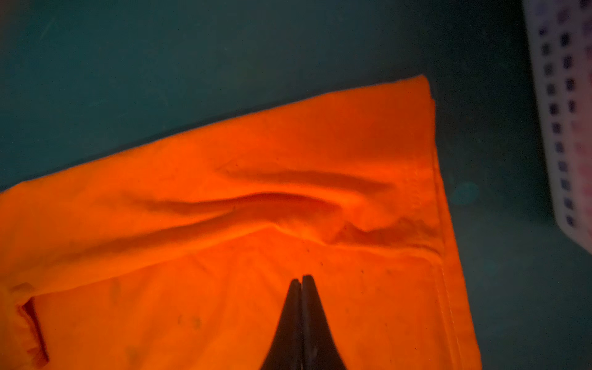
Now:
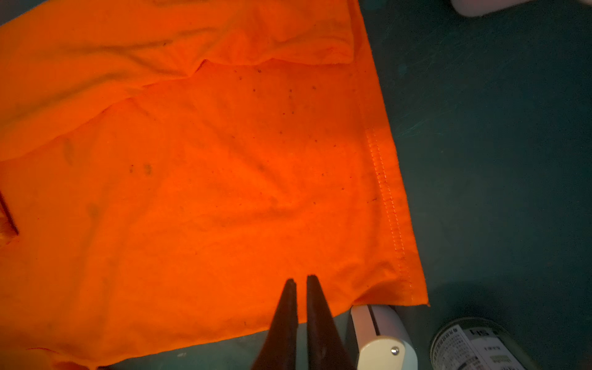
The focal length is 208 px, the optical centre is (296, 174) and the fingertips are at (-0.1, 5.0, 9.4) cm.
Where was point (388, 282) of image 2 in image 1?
out of view
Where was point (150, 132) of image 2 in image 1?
[204, 287]
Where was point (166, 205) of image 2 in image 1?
[212, 364]
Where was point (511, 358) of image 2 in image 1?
out of view
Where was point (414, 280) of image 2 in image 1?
out of view
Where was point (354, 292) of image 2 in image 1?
out of view
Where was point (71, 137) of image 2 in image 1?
[120, 278]
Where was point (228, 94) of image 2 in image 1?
[293, 264]
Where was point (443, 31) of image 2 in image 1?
[542, 234]
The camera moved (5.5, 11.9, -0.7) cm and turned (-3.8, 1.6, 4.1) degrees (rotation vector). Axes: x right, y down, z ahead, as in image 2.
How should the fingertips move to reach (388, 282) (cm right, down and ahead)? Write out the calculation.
In image 1: out of view, so can't triangulate
Depth by eye ≈ 18.3 cm
Right of the camera ≈ 8.1 cm
Down from the camera ≈ 9.0 cm
From the fingertips = (right, down, depth) - fingertips = (8.1, 9.0, 18.3) - (-0.1, 5.0, 9.4) = (8.2, 4.0, 8.9) cm
Would closing now pinch that exact spot? no
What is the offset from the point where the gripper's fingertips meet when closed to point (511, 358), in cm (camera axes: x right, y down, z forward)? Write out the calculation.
In image 1: out of view, so can't triangulate
Depth by eye ≈ 15.0 cm
Right of the camera ≈ 15.5 cm
Down from the camera ≈ 12.5 cm
From the fingertips = (right, down, depth) - fingertips = (15.5, 12.5, 15.0) - (-0.1, 5.0, 9.4) = (15.6, 7.5, 5.6) cm
Would closing now pinch that exact spot? no
